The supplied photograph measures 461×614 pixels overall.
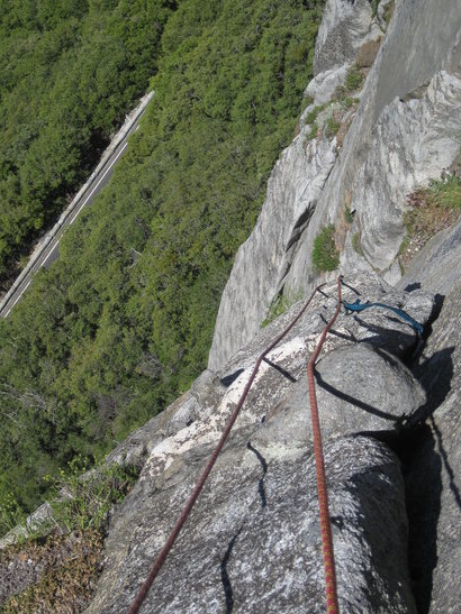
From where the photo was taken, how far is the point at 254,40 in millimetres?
42122

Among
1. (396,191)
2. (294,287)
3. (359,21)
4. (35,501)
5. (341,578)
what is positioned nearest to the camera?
(341,578)

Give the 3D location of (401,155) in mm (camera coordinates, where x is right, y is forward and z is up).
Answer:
(2910, 11004, 2575)

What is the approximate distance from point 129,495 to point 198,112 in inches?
1532

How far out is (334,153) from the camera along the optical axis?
16717 millimetres

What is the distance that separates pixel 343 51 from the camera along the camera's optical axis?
865 inches

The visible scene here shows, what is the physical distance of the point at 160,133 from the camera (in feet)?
146

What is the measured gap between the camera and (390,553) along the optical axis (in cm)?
405

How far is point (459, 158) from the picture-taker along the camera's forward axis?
406 inches

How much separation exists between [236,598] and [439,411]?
96.4 inches

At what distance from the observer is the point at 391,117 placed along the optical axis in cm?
1134

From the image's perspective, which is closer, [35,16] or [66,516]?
[66,516]

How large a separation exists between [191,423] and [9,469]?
32179 millimetres

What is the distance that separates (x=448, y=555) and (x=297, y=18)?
41.4 m

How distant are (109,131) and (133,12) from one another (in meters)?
12.6

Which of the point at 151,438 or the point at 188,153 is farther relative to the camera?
the point at 188,153

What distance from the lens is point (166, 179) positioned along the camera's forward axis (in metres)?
40.6

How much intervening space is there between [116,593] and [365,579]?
2434 millimetres

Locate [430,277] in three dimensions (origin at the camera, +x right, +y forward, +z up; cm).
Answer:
(269, 870, 39)

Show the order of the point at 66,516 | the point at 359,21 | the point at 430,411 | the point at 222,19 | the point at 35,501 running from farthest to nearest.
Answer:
the point at 222,19
the point at 35,501
the point at 359,21
the point at 66,516
the point at 430,411

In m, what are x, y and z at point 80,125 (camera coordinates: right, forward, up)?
(-11.83, 51.38, 14.35)

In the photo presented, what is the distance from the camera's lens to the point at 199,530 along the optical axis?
502cm

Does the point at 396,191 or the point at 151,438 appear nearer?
the point at 151,438
